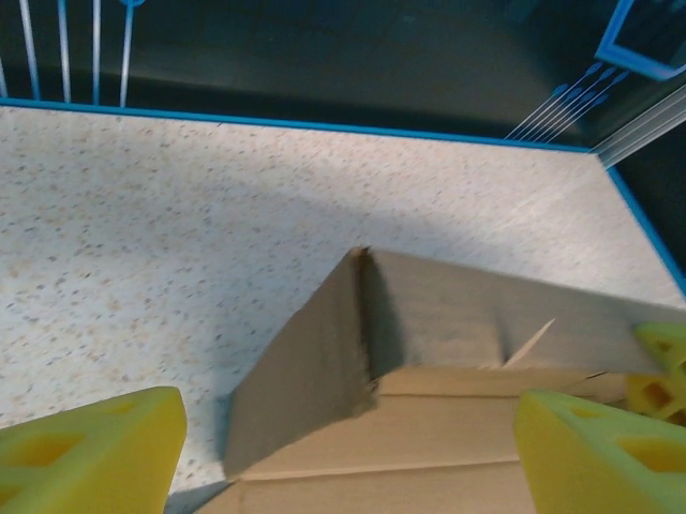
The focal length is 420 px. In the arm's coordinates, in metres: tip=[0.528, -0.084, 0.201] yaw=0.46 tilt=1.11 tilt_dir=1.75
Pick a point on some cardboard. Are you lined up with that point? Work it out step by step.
Cardboard: pixel (411, 363)
Spot straight below the gripper: (190, 472)
Offset right in the picture ~ 0.024 m
Offset up in the picture ~ 0.016 m
Picture right, in the arm's axes = (cos(yaw), sin(yaw)) = (cos(0.46), sin(0.46)) = (0.896, 0.444)
Picture up, in the arm's axes = (-sin(yaw), cos(yaw)) = (-0.444, 0.896)
Move = offset right * picture right + offset up * picture up = 0.024 * (0.896, 0.444) + 0.016 * (-0.444, 0.896) = (0.014, 0.025) m
Target = tip + move = (0.528, -0.084) + (0.014, 0.025) = (0.542, -0.059) m
Length of the move = sqrt(0.014**2 + 0.025**2) = 0.029 m
Lined up (within 0.02 m)? 0.029 >= 0.02, so no
